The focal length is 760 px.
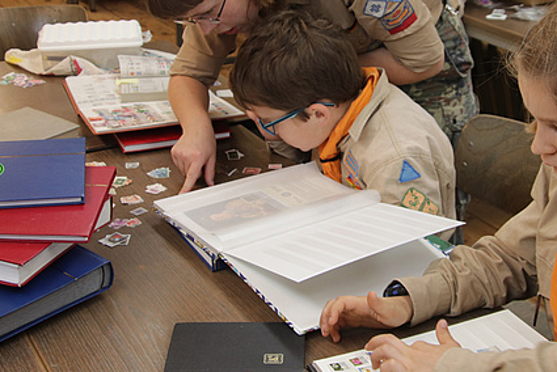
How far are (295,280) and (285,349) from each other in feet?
0.32

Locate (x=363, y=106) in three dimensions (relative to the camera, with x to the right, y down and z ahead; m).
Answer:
(0.18, -0.16, 1.55)

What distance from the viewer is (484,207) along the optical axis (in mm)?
3257

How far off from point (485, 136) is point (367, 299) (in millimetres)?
726

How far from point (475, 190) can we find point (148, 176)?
746 mm

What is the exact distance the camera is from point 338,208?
136 centimetres

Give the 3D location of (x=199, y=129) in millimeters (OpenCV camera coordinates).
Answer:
(-178, -129, 1722)

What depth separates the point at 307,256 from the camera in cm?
116

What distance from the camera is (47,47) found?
7.51 feet

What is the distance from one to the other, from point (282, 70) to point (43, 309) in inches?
25.6

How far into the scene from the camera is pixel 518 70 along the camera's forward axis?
98 centimetres

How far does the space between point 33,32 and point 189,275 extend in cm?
178

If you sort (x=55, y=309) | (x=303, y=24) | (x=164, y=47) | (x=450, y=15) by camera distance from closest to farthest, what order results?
(x=55, y=309), (x=303, y=24), (x=450, y=15), (x=164, y=47)

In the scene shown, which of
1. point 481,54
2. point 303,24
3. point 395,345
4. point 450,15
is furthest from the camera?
point 481,54

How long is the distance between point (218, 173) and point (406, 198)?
475 mm

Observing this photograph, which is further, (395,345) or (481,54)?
(481,54)

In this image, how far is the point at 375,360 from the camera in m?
1.00

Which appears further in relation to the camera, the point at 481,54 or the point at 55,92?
the point at 481,54

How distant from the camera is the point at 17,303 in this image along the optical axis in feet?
3.77

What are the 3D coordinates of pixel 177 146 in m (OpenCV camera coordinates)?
(-0.22, -0.09, 1.68)

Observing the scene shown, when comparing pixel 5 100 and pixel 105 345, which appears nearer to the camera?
pixel 105 345

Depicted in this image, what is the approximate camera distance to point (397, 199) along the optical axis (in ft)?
4.69

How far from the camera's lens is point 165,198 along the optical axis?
1.54 metres
